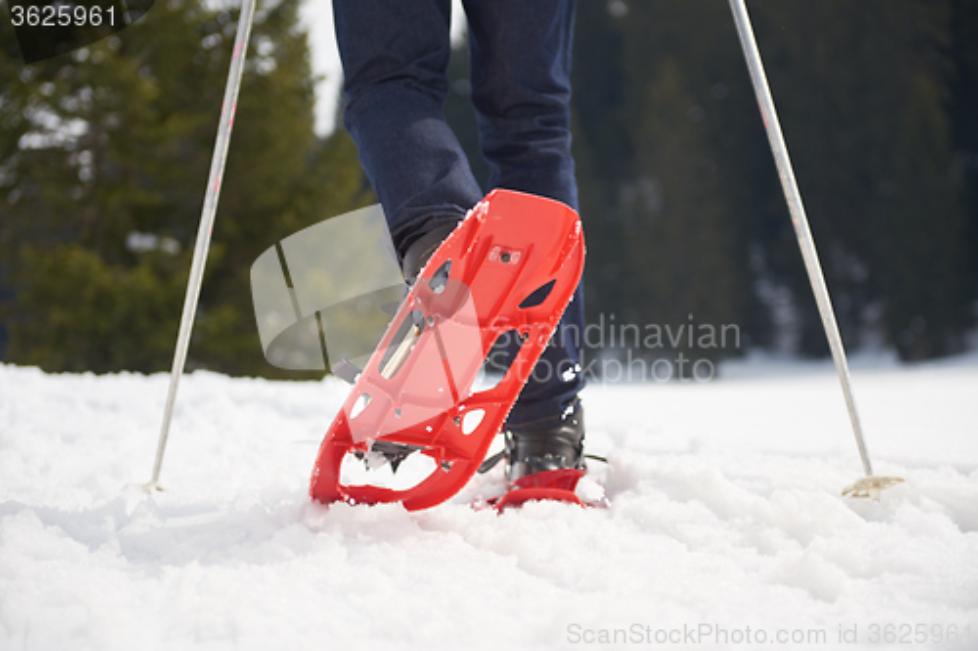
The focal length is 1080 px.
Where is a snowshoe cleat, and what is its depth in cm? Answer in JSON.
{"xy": [454, 347], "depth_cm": 146.9}
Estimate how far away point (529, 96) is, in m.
1.76
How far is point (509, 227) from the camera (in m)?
1.44
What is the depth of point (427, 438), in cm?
152.4
